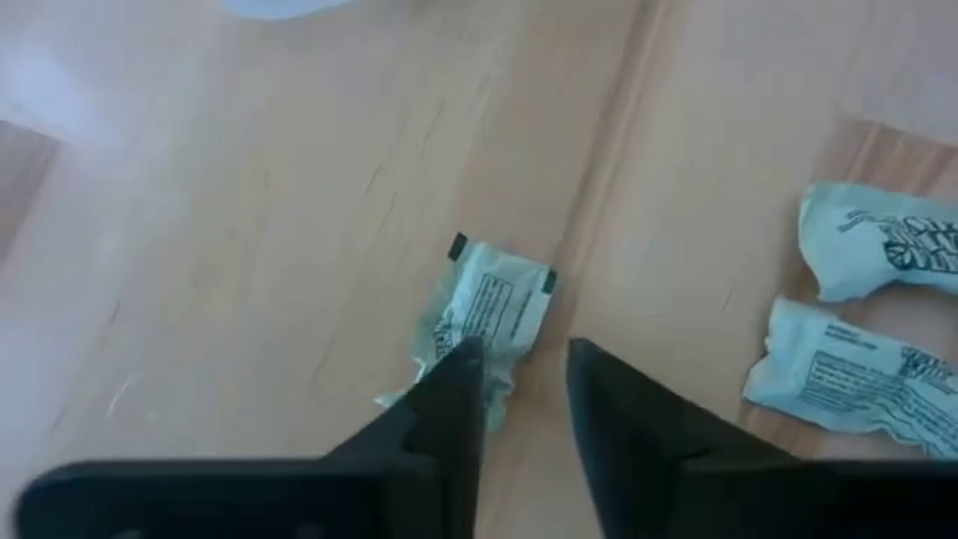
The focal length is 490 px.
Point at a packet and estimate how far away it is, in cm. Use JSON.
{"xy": [487, 306], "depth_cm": 11.7}
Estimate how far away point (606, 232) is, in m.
0.125
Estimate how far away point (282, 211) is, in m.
0.128
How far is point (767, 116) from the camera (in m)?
0.127
